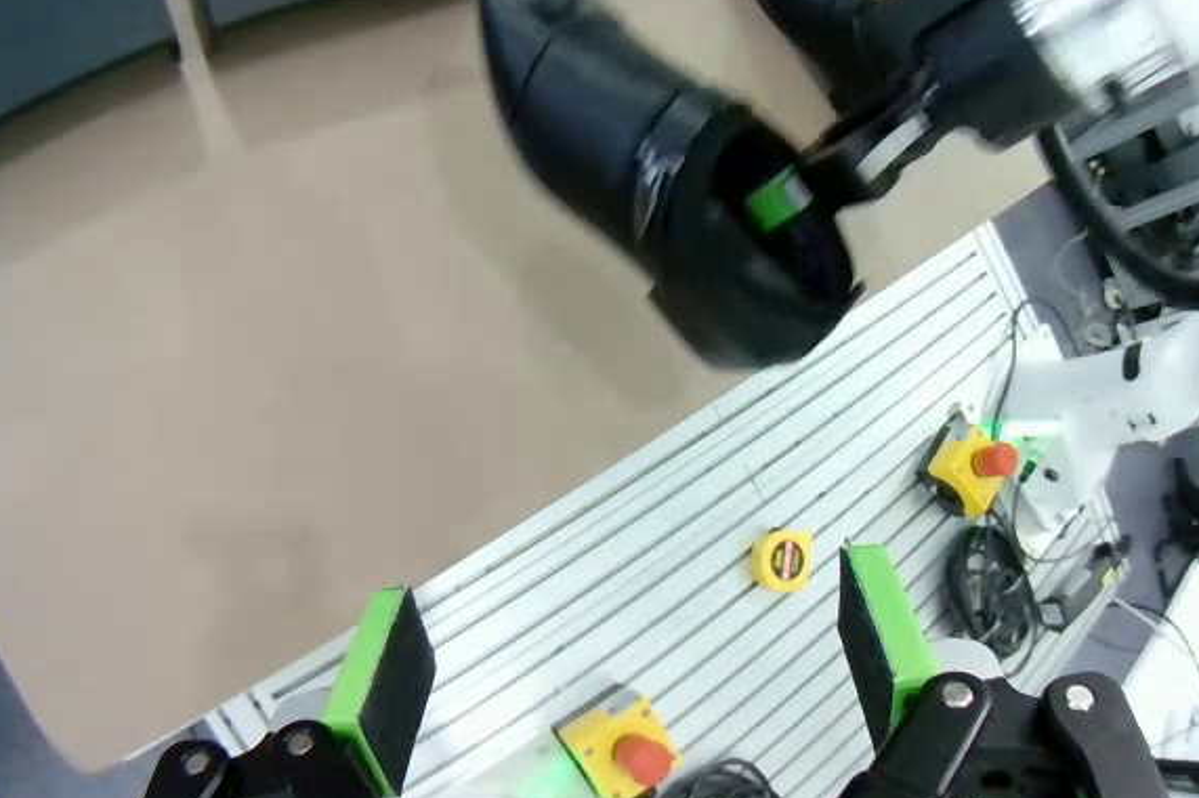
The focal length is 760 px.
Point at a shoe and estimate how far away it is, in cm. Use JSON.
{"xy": [651, 156], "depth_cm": 35.2}
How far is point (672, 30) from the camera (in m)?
0.613
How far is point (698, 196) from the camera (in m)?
0.351
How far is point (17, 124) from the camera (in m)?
0.384
